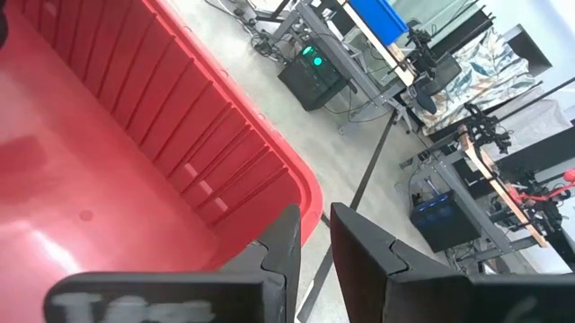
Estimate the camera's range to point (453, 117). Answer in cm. about 490.8 centimetres
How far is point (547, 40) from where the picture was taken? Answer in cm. about 395.0 centimetres
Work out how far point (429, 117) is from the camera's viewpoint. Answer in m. about 5.039 metres
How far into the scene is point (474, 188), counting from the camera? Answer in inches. about 120.8 inches
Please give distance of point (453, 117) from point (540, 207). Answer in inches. about 91.2 inches
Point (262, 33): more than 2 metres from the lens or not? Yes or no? yes
